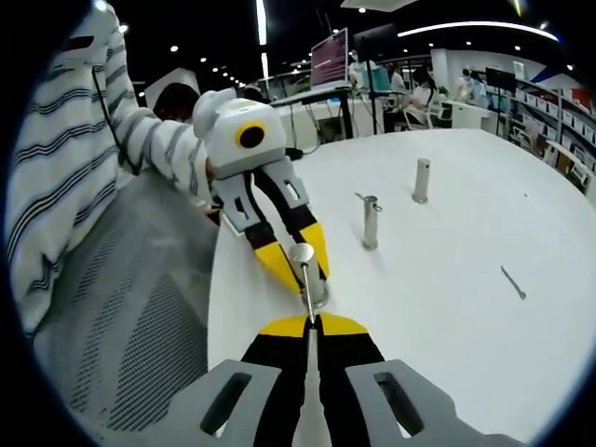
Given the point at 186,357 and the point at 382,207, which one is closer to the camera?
the point at 186,357

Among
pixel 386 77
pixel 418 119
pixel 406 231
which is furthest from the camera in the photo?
pixel 418 119

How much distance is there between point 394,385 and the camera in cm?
4.2

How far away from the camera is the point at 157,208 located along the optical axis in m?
0.223

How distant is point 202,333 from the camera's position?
0.188 meters

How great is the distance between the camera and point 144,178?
0.212 meters

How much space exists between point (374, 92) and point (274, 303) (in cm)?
196.2

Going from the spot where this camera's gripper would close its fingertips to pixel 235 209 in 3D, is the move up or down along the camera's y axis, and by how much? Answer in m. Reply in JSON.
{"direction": "up", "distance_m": 0.078}

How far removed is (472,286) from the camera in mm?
141

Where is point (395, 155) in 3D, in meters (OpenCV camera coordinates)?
(0.210, -0.173, 0.420)

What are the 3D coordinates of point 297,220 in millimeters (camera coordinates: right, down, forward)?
(-9, -6, 171)

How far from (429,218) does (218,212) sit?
76.1 cm

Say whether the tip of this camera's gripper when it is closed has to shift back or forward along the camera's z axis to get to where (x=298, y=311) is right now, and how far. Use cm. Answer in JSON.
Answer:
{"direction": "forward", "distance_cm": 4.6}

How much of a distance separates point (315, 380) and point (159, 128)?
36.9 cm

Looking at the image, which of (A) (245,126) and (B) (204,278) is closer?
(A) (245,126)

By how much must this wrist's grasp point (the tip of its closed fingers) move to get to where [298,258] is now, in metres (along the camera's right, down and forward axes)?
(-0.010, -0.040, 0.009)

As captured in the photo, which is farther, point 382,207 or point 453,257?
point 382,207

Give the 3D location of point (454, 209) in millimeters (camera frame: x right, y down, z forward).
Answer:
(219, -27, 234)

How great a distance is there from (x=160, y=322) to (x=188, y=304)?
0.051 meters

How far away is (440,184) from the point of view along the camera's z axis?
0.949 feet

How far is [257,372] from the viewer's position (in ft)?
0.164

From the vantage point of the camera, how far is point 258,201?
1.155 ft

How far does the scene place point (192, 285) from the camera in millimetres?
221

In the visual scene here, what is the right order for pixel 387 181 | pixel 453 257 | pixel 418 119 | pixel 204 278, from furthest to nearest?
pixel 418 119
pixel 387 181
pixel 204 278
pixel 453 257

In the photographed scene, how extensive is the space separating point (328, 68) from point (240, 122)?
0.722 metres

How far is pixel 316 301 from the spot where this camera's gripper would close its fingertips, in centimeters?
4.0

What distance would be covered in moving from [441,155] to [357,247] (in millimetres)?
379
